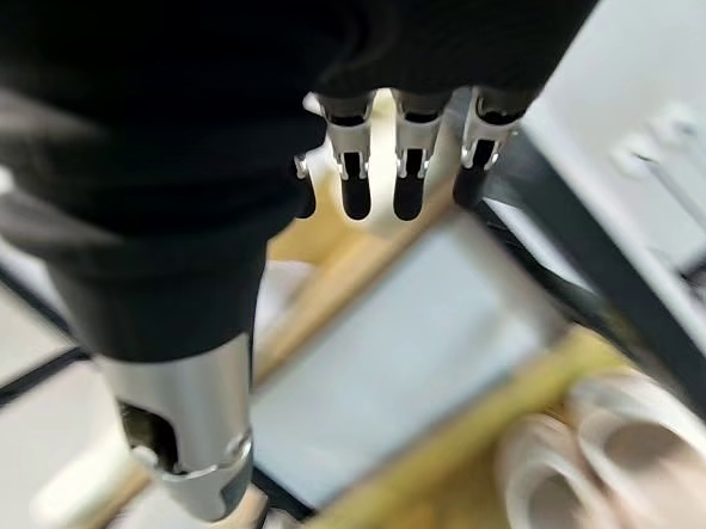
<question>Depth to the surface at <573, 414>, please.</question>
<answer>Approximately 415 millimeters.</answer>
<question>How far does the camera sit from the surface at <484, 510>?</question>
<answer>Approximately 452 millimeters.</answer>
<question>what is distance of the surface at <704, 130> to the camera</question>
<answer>Approximately 906 millimeters.</answer>
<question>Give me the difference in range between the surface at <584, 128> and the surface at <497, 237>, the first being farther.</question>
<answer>Approximately 475 millimeters.</answer>
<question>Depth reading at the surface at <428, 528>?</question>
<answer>Approximately 480 millimeters.</answer>
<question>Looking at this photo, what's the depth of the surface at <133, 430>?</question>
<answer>Approximately 65 millimeters.</answer>
